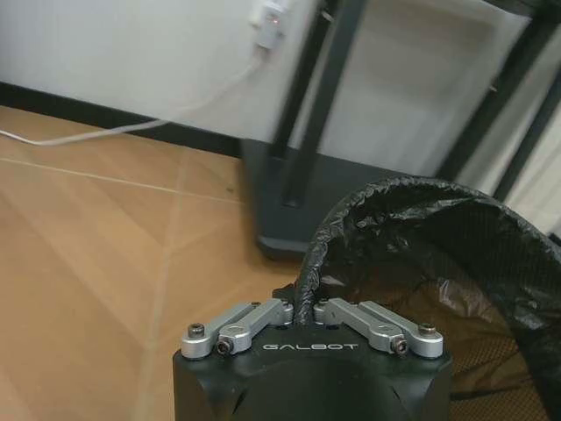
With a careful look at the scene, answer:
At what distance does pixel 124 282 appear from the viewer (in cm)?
54.6

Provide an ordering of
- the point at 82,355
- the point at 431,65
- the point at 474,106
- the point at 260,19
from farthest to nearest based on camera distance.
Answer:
the point at 474,106
the point at 431,65
the point at 260,19
the point at 82,355

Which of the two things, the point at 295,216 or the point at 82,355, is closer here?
the point at 82,355

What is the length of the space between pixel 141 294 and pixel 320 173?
0.536m

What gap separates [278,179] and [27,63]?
2.134 ft

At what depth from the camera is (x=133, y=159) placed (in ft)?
2.750

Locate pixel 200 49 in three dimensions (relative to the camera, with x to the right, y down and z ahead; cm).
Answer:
(-20.0, -40.2, 83.2)

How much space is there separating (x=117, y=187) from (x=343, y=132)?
0.628m

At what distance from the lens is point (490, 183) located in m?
1.001

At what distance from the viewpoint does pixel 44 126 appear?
827 mm

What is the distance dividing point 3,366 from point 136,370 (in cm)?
14.5

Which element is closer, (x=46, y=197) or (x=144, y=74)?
(x=46, y=197)

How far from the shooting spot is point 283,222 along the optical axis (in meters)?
0.667

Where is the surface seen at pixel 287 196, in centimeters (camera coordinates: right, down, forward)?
(0.9, -3.7, 71.2)

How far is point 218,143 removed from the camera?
0.976m

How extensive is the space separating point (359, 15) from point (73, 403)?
69.3cm

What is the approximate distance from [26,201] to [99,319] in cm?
30.0

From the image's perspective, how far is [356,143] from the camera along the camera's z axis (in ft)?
3.413

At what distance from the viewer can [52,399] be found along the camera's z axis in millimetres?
389

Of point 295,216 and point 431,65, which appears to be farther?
point 431,65

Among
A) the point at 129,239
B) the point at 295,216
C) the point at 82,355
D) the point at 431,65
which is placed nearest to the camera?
the point at 82,355

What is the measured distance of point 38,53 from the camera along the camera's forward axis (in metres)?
0.793

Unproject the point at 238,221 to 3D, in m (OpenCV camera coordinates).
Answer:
(-0.098, 0.014, 0.769)
